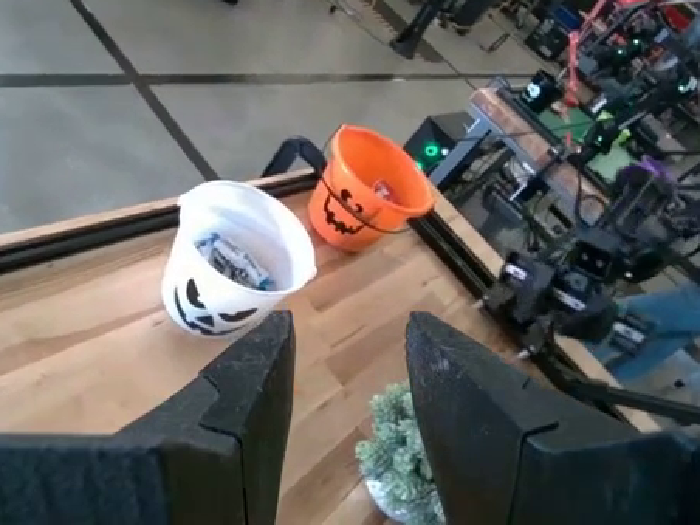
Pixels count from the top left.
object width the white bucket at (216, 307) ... 14.1 centimetres
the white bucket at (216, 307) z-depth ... 49.2 centimetres
